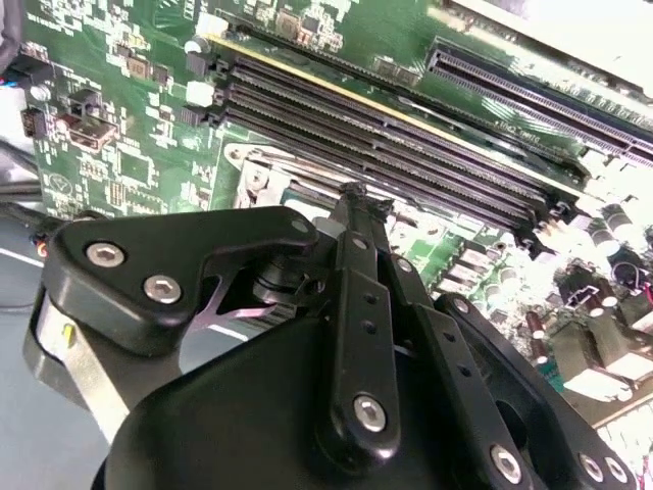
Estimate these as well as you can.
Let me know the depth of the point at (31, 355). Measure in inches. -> approx. 3.1 in
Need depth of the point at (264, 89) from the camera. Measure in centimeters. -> approx. 15.6 cm
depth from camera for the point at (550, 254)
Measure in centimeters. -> approx. 16.0 cm
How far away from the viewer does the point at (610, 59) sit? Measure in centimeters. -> approx. 12.7 cm
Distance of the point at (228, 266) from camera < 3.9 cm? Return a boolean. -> false
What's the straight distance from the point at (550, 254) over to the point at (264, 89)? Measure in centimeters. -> approx. 13.0 cm
